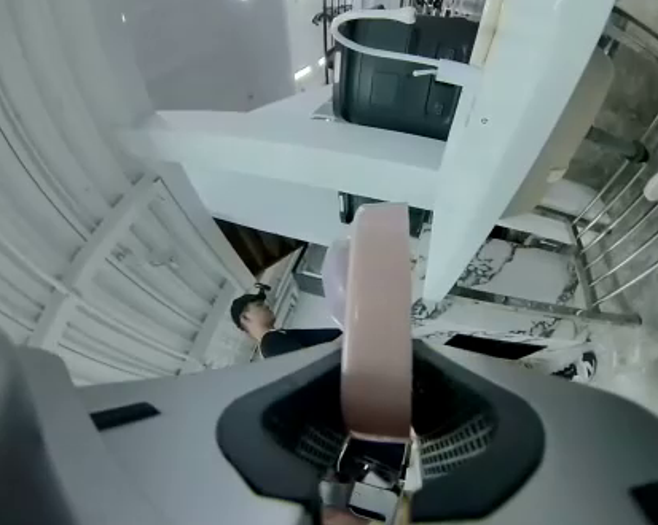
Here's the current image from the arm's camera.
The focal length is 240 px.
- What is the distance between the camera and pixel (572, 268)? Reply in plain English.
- Roughly 80.0 cm from the viewpoint.
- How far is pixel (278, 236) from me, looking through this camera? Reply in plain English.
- Approximately 343.2 cm.
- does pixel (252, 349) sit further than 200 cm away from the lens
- Yes.
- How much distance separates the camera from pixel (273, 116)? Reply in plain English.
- Depth: 110.2 cm.
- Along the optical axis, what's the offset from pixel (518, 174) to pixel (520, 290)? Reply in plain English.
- 57.8 cm, approximately.
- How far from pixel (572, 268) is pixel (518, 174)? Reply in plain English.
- I get 110.5 cm.
